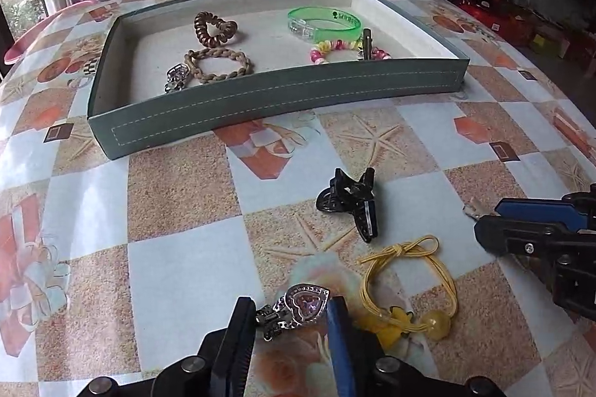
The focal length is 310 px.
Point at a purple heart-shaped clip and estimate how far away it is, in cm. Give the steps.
Location: (305, 304)
Endpoints: (286, 290), (301, 327)
Apparent size = √((301 - 286)² + (327 - 290)²) = 40 px
Real size ≈ 1.7 cm
Depth = focal length · real size / apparent size = 310 · 1.7 / 40 = 13.2 cm
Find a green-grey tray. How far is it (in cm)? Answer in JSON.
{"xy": [288, 103], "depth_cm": 19.3}
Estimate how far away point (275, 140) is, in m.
0.187
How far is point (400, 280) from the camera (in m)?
0.143
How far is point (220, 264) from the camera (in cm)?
14.4
